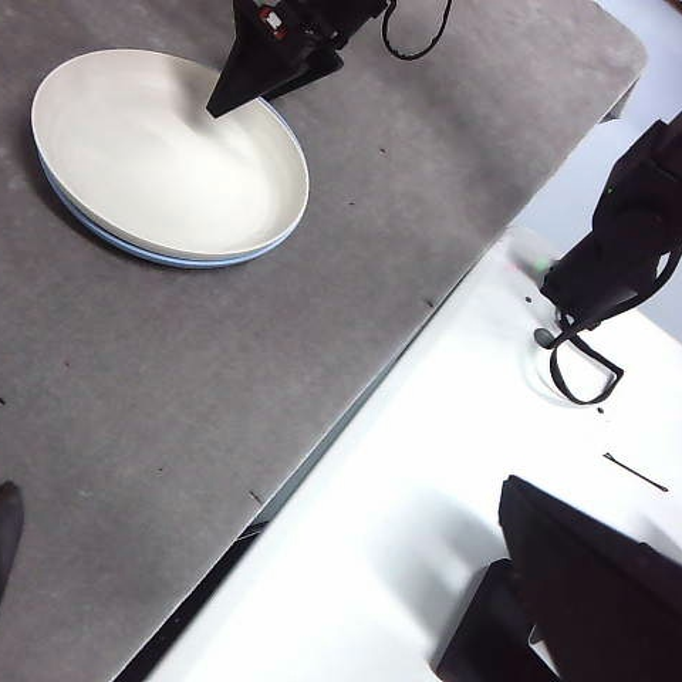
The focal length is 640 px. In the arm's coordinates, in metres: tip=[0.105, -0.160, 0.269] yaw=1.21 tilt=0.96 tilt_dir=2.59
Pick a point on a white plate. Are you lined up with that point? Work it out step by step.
White plate: pixel (185, 183)
Going straight down, the gripper lands at: (137, 664)
Gap right in the picture ~ 0.001 m
Gap up in the picture ~ 0.319 m
Picture right, in the arm's axes = (cos(yaw), sin(yaw)) = (cos(1.21), sin(1.21)) = (0.353, 0.936)
Picture up, in the arm's axes = (-sin(yaw), cos(yaw)) = (-0.936, 0.353)
Move = gap right * picture right + gap up * picture up = 0.001 * (0.353, 0.936) + 0.319 * (-0.936, 0.353) = (-0.298, 0.114) m
Goal = tip + move = (0.105, -0.160) + (-0.298, 0.114) = (-0.193, -0.046) m
Length of the move = sqrt((-0.298)**2 + 0.114**2) = 0.319 m
Lined up (within 0.02 m)? 0.319 >= 0.02, so no
